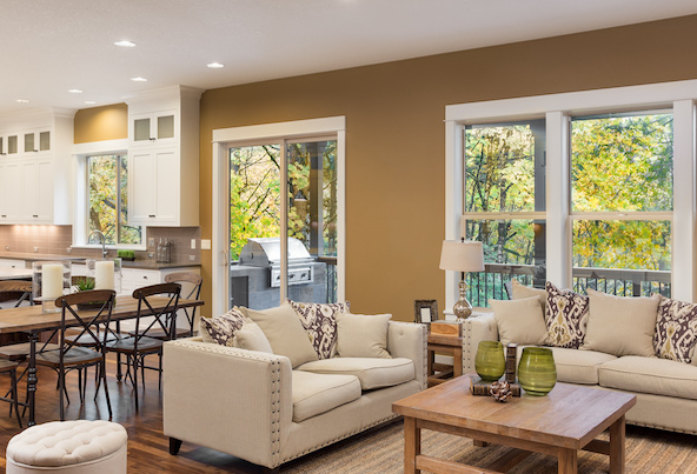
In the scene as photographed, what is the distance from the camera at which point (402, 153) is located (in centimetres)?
648

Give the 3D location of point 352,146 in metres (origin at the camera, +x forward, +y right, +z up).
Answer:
(6.78, 0.03, 0.83)

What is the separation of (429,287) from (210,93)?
10.8 ft

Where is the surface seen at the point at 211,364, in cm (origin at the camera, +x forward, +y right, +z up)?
(373, -72, -67)

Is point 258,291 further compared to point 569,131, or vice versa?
point 258,291

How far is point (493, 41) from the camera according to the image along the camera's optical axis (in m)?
5.90

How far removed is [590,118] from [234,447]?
3.82 meters

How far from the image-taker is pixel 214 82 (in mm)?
7488

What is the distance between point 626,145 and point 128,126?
539 centimetres

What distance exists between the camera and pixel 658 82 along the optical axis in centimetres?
534

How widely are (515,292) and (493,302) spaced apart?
22cm

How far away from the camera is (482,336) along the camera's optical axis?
5.18m

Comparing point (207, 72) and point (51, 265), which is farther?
point (207, 72)

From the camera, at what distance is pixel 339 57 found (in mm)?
6383

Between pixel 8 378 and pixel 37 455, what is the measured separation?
154 inches

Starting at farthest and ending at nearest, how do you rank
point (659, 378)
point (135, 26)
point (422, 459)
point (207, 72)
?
point (207, 72) > point (135, 26) > point (659, 378) > point (422, 459)

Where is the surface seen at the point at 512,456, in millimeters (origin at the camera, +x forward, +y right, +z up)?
(3993, 906, -1221)

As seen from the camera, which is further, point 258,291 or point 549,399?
point 258,291

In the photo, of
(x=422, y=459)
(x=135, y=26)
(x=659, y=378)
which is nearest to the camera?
(x=422, y=459)

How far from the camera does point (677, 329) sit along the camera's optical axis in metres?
4.69

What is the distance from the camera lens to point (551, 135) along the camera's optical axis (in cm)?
577

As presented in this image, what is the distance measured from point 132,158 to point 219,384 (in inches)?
201

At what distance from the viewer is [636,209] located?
5583mm
